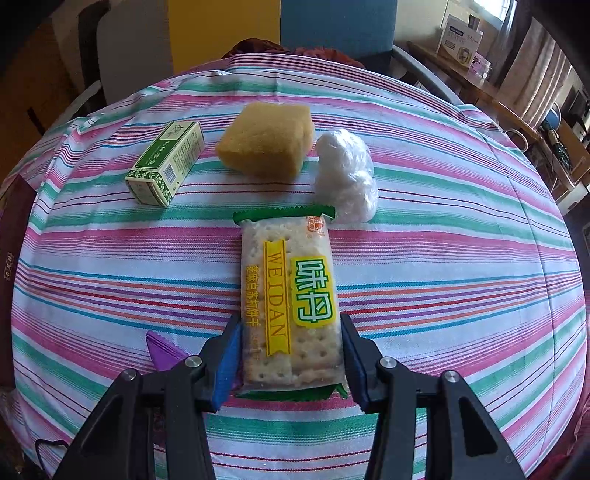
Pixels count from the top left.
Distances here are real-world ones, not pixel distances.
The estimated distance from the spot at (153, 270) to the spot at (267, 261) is 7.9 centimeters.
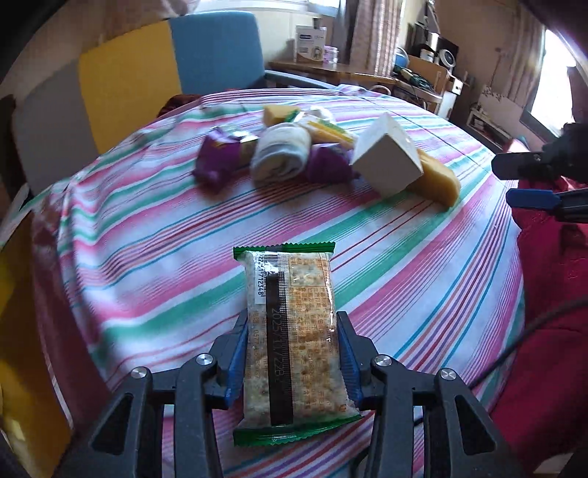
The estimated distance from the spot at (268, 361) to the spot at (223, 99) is 45.3 centimeters.
